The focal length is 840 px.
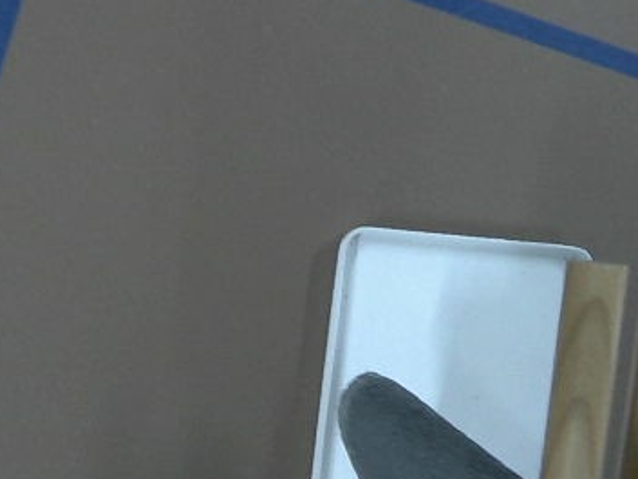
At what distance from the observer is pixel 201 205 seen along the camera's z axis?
0.318m

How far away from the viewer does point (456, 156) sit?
33.7 centimetres

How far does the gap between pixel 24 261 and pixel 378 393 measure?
0.457 ft

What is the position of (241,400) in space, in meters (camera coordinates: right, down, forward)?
(-0.030, 0.062, 0.325)

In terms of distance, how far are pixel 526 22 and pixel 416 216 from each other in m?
0.091

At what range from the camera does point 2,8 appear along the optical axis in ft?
0.980

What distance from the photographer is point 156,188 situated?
31.4cm

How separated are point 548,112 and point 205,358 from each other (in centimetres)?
17.0

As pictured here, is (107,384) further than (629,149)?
No

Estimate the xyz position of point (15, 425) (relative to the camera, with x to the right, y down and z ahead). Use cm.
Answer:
(-11.1, 6.8, 30.9)

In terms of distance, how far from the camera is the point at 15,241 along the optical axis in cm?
30.5

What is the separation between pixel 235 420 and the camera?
0.325 m

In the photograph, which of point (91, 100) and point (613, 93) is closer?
point (91, 100)

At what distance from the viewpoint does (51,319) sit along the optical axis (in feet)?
1.013

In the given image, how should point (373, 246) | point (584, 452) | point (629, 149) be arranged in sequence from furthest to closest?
1. point (629, 149)
2. point (373, 246)
3. point (584, 452)

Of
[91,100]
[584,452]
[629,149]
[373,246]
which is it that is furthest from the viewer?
[629,149]

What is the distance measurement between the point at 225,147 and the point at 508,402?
155 mm

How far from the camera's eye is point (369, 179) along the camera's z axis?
1.084 feet

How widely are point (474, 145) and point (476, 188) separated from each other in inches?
0.69

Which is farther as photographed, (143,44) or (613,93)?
(613,93)

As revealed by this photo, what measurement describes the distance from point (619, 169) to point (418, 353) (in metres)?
0.115

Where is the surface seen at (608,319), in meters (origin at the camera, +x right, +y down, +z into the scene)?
(0.070, 0.019, 0.205)

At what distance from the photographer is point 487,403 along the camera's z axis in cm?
34.4
